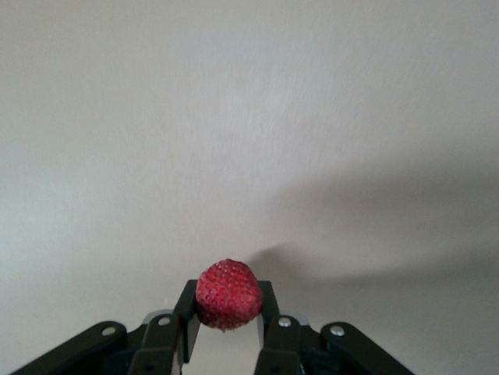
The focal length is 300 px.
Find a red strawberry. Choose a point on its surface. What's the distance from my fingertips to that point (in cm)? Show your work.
Where the fingertips would meet: at (231, 298), depth ≈ 16.4 cm
Red strawberry: at (228, 289), depth ≈ 13.3 cm
Ahead = object depth - fingertip depth = 13.3 - 16.4 = -3.1 cm
Right of the fingertips ≈ 0.0 cm
Down from the fingertips ≈ -1.5 cm
Distance = √(ahead² + right² + down²) = √((-3.1)² + 0.0² + (-1.5)²) = 3.4 cm
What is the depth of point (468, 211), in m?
0.150
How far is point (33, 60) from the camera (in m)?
0.216
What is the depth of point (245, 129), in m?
0.178
